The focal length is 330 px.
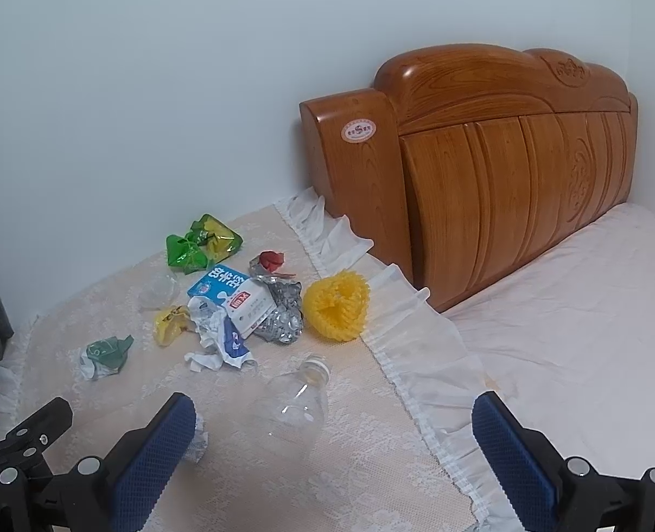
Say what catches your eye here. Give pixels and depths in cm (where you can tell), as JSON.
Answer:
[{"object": "bed", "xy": [605, 352], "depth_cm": 60.1}, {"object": "clear bottle", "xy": [292, 406]}, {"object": "wooden headboard", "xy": [496, 177], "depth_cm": 61.6}]

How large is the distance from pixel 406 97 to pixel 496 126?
23.1cm

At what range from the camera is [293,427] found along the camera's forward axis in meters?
0.306

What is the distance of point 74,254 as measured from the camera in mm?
485

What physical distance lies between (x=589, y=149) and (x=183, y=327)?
1.119 meters

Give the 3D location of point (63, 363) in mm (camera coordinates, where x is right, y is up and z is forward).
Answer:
(-430, -143, 400)

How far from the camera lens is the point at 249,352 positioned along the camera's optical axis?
1.177ft

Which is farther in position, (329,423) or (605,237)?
(605,237)

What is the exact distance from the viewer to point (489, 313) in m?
0.743

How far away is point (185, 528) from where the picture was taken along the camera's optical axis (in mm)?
229

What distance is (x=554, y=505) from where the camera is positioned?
49 millimetres

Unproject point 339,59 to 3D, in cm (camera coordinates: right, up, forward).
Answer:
(1.9, 36.2, 50.3)

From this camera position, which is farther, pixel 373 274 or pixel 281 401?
pixel 373 274

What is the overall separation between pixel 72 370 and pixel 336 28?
27.36 inches

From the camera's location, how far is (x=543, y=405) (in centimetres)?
54.7

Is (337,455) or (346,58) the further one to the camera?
(346,58)

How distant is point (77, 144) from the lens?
0.392 meters

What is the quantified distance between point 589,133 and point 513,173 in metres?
0.438
